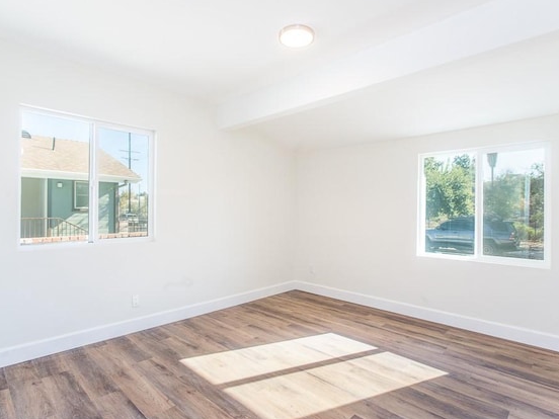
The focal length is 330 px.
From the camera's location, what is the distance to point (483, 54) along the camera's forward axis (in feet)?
7.18

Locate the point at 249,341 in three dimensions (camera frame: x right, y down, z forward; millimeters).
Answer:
(-297, 1301, 3240)

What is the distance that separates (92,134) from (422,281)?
3958mm

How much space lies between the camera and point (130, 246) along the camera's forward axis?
3.36 m

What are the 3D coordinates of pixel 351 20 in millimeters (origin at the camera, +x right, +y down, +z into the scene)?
(497, -1303, 2312)

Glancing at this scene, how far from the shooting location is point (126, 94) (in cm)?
331

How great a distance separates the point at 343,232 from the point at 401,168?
1180mm

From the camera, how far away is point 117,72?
3.15m

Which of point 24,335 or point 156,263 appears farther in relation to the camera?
point 156,263

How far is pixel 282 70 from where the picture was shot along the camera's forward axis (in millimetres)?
3076

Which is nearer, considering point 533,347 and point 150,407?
point 150,407

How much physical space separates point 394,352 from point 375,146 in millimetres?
2545

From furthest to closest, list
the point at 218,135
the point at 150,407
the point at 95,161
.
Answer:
the point at 218,135 > the point at 95,161 > the point at 150,407

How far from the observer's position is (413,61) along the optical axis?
245 centimetres

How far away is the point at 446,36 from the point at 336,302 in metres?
3.43

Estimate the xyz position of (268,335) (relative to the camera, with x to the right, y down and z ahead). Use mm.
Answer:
(-113, 1302, 3408)

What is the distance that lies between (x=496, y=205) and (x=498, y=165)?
1.42ft

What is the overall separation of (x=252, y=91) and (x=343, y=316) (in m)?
2.84

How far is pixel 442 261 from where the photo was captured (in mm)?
3883

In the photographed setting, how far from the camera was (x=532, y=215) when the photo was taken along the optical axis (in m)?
3.41

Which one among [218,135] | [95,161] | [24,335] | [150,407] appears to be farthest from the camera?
[218,135]

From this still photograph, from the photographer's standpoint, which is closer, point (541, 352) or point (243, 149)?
point (541, 352)

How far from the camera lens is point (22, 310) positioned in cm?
267
